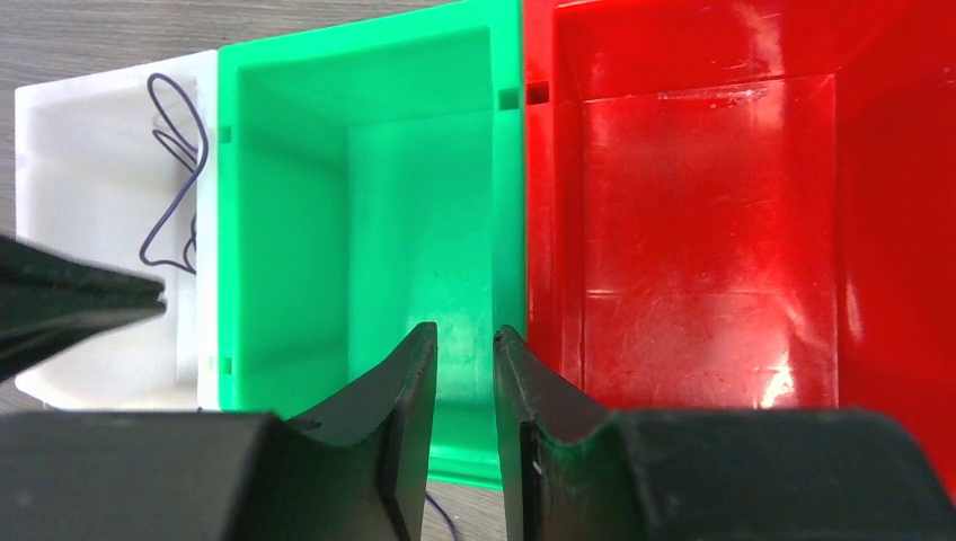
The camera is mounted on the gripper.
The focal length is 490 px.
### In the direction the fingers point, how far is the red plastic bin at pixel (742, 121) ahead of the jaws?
about 9.3 cm

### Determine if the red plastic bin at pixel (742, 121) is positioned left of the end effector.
no

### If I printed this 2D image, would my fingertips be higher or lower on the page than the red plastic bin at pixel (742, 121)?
lower

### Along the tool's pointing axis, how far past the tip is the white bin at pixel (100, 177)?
about 10.5 cm

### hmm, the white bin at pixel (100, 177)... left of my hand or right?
left

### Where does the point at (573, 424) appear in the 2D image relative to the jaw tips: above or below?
below

